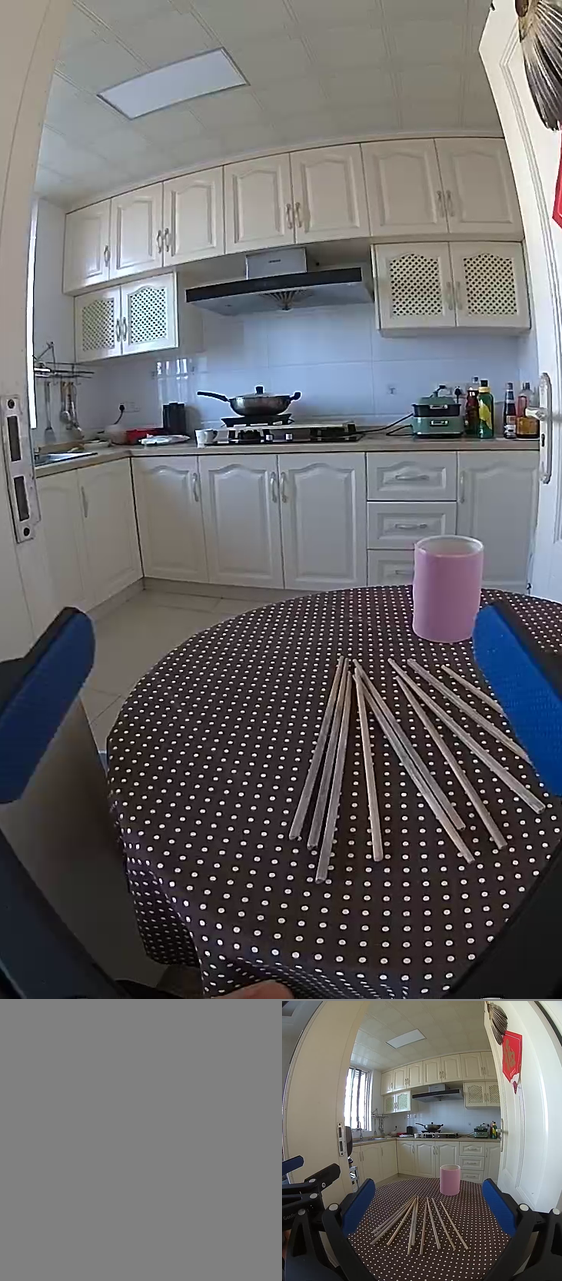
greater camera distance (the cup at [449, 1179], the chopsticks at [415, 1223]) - The cup
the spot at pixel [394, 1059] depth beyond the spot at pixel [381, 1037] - 79 centimetres
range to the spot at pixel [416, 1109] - 279 centimetres
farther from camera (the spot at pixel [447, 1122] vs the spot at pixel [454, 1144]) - The spot at pixel [447, 1122]
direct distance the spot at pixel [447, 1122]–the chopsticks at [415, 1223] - 238 centimetres
